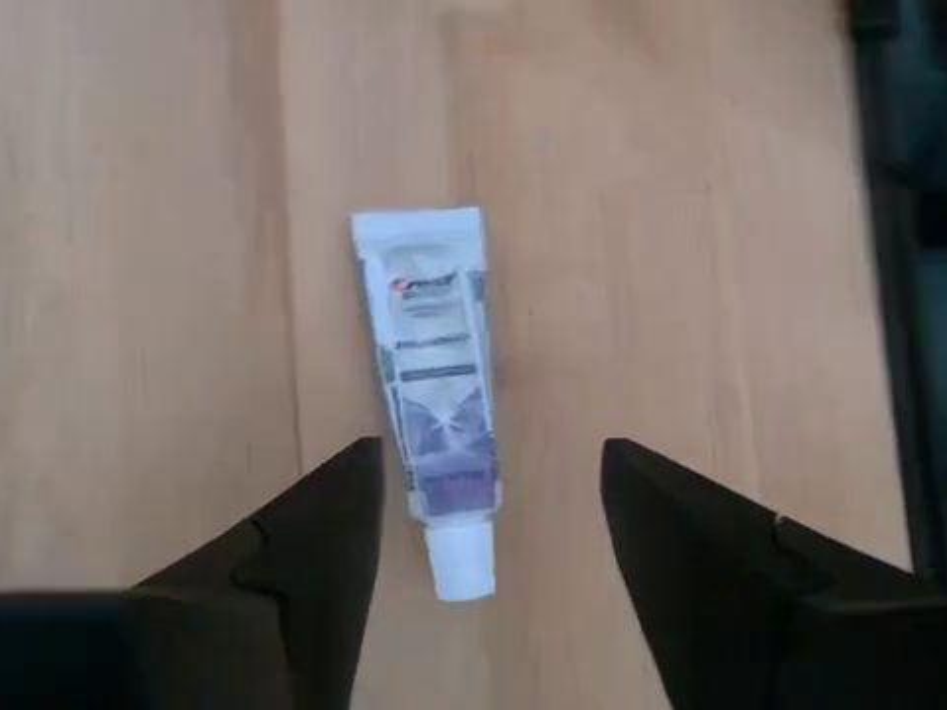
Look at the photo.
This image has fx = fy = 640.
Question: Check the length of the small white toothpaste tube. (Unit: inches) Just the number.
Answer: 4.0

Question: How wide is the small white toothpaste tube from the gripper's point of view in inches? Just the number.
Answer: 1.1

